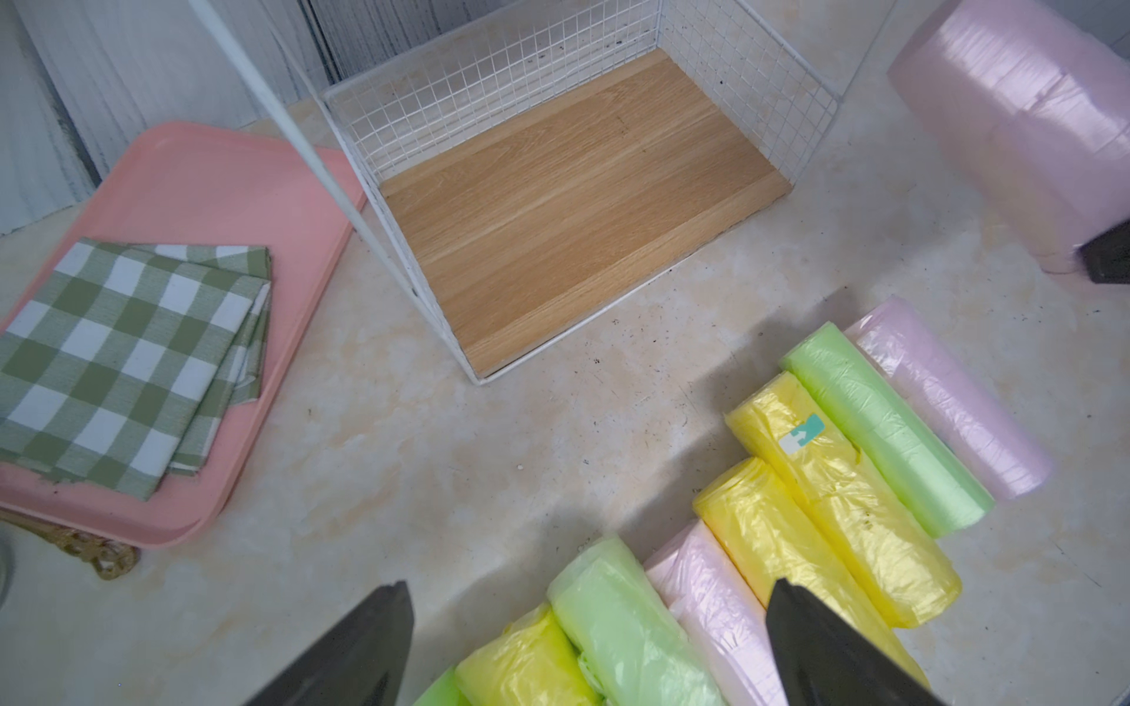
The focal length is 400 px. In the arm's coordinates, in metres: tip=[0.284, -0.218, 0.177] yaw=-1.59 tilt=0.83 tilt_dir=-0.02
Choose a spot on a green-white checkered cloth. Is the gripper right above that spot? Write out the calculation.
Green-white checkered cloth: at (115, 344)
Going straight down, the gripper lands at: (579, 564)
Gap right in the image ≈ -0.327 m
Gap up in the image ≈ 0.132 m
Image right, in the arm's axes = (cos(yaw), sin(yaw)) = (cos(-1.59), sin(-1.59)) = (-0.019, -1.000)
Image up, in the arm's axes = (-sin(yaw), cos(yaw)) = (1.000, -0.019)
Move = gap right * image right + gap up * image up = -0.327 * (-0.019, -1.000) + 0.132 * (1.000, -0.019) = (0.138, 0.324) m
New position = tip + move = (0.284, -0.218) + (0.138, 0.324) = (0.422, 0.106) m
Length of the move = sqrt(0.138^2 + 0.324^2) = 0.352 m
Lined up (within 0.02 m)? 0.352 >= 0.02, so no
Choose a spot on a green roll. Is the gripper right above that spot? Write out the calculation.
Green roll: at (936, 486)
Going straight down, the gripper lands at: (579, 564)
Gap right in the image ≈ 0.198 m
Gap up in the image ≈ 0.037 m
Image right, in the arm's axes = (cos(yaw), sin(yaw)) = (cos(-1.59), sin(-1.59)) = (-0.019, -1.000)
Image up, in the arm's axes = (-sin(yaw), cos(yaw)) = (1.000, -0.019)
Move = gap right * image right + gap up * image up = 0.198 * (-0.019, -1.000) + 0.037 * (1.000, -0.019) = (0.033, -0.199) m
New position = tip + move = (0.284, -0.218) + (0.033, -0.199) = (0.317, -0.417) m
Length of the move = sqrt(0.033^2 + (-0.199)^2) = 0.202 m
Lined up (within 0.02 m)? 0.202 >= 0.02, so no
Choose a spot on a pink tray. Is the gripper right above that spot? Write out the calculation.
Pink tray: at (202, 185)
Going straight down, the gripper lands at: (579, 564)
Gap right in the image ≈ -0.319 m
Gap up in the image ≈ 0.273 m
Image right, in the arm's axes = (cos(yaw), sin(yaw)) = (cos(-1.59), sin(-1.59)) = (-0.019, -1.000)
Image up, in the arm's axes = (-sin(yaw), cos(yaw)) = (1.000, -0.019)
Move = gap right * image right + gap up * image up = -0.319 * (-0.019, -1.000) + 0.273 * (1.000, -0.019) = (0.279, 0.314) m
New position = tip + move = (0.284, -0.218) + (0.279, 0.314) = (0.563, 0.096) m
Length of the move = sqrt(0.279^2 + 0.314^2) = 0.420 m
Lined up (within 0.02 m)? 0.420 >= 0.02, so no
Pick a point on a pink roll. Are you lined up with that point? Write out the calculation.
Pink roll: at (955, 405)
Going straight down, the gripper lands at: (579, 564)
Gap right in the image ≈ 0.227 m
Gap up in the image ≈ 0.081 m
Image right, in the arm's axes = (cos(yaw), sin(yaw)) = (cos(-1.59), sin(-1.59)) = (-0.019, -1.000)
Image up, in the arm's axes = (-sin(yaw), cos(yaw)) = (1.000, -0.019)
Move = gap right * image right + gap up * image up = 0.227 * (-0.019, -1.000) + 0.081 * (1.000, -0.019) = (0.077, -0.229) m
New position = tip + move = (0.284, -0.218) + (0.077, -0.229) = (0.361, -0.447) m
Length of the move = sqrt(0.077^2 + (-0.229)^2) = 0.242 m
Lined up (within 0.02 m)? 0.242 >= 0.02, so no
